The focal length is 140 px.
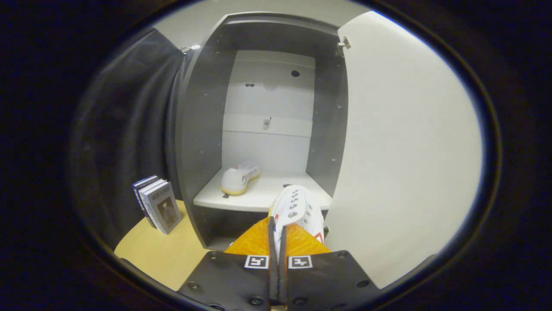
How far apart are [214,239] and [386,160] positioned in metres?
0.500

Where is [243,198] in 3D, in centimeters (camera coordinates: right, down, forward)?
(-8.4, 10.0, 31.4)

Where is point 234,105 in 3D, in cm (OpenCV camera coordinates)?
(-17.3, -24.4, 48.6)

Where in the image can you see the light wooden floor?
(159,254)

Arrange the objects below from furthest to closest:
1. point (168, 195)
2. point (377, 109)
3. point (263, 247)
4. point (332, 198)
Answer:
1. point (168, 195)
2. point (332, 198)
3. point (377, 109)
4. point (263, 247)

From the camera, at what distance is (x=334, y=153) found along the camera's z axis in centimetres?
36.4

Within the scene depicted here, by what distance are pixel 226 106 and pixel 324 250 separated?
564 mm

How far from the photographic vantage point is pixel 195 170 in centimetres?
29.0

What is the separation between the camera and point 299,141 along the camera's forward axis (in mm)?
556

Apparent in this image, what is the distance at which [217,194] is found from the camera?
0.314 meters

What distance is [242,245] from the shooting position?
0.087 metres

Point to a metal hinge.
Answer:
(343, 43)

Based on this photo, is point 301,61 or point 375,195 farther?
point 301,61

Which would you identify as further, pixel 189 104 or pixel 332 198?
pixel 332 198

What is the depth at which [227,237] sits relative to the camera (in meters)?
0.366

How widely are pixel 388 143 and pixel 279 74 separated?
505 millimetres

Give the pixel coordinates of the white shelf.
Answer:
(259, 196)

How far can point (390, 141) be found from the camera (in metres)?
0.174

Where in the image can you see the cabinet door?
(409, 142)

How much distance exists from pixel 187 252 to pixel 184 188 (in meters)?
0.394

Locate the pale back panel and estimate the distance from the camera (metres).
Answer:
[270,108], 0.509 metres

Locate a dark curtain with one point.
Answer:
(129, 129)

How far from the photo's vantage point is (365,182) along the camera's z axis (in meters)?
0.228
